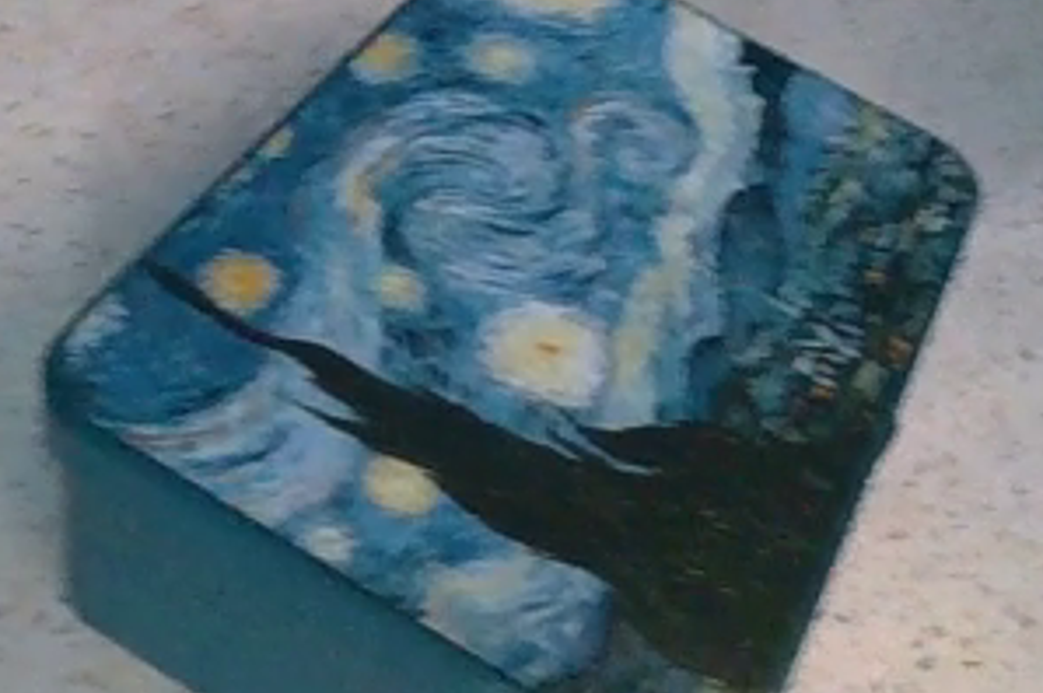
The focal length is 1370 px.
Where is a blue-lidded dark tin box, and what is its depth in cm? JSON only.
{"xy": [474, 432], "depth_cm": 22.8}
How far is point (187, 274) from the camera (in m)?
0.23
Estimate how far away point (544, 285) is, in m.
0.25
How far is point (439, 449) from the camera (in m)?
0.22
